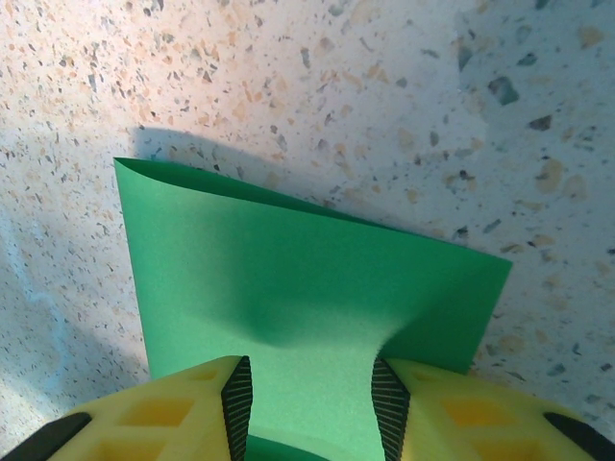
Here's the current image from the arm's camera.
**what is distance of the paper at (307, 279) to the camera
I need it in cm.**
It's about 8.8 centimetres away.

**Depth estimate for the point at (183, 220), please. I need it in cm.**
About 9.7 centimetres.

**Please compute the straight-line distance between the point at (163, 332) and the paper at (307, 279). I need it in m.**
I get 0.064 metres.

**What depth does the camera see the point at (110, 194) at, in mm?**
That's 116 millimetres.

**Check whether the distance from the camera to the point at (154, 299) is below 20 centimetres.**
yes

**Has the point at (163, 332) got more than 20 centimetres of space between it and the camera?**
no

